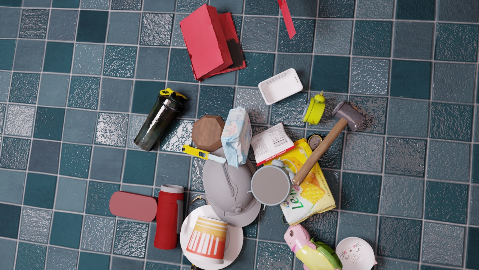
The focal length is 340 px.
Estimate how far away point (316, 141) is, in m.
1.089
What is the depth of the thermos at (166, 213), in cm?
112.9
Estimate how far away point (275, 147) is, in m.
1.071
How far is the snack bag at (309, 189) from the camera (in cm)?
107.4
